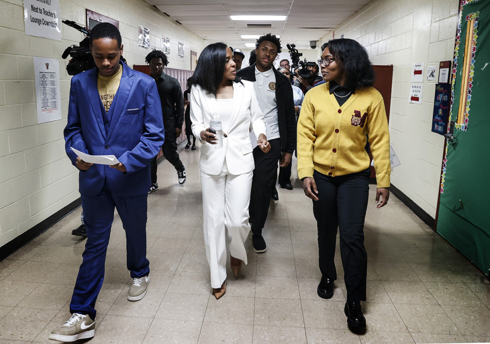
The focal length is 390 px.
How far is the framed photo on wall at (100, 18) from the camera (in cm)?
427.3
